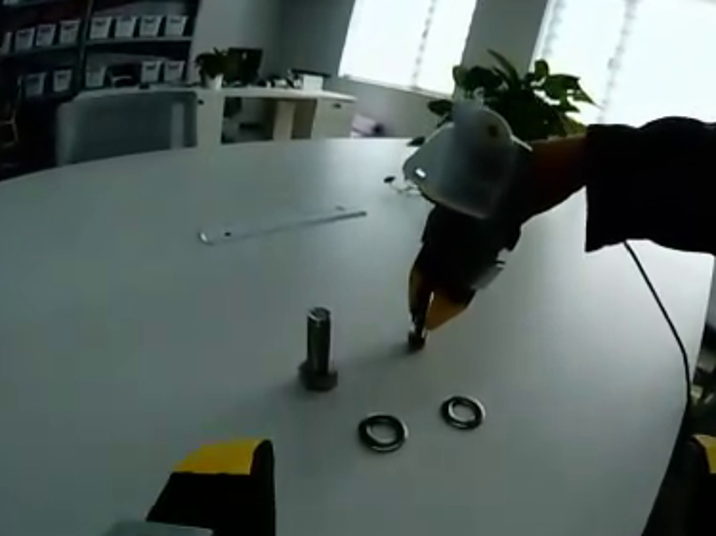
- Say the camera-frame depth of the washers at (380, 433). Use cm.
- About 28.9 centimeters.
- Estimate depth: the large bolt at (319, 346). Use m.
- Roughly 0.309 meters from the viewpoint.
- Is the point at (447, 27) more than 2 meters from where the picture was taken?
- yes
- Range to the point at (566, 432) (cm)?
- I'd estimate 29.5 centimeters.
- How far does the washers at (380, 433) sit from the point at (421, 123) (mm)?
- Best guess: 3509 millimeters.
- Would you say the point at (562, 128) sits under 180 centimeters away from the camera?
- yes
